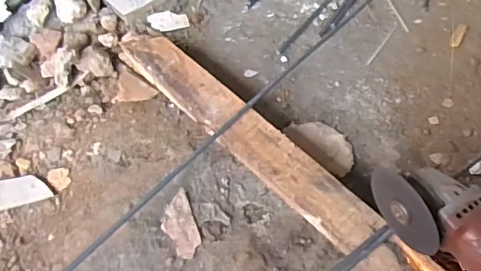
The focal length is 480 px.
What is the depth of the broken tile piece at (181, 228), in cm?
60.1
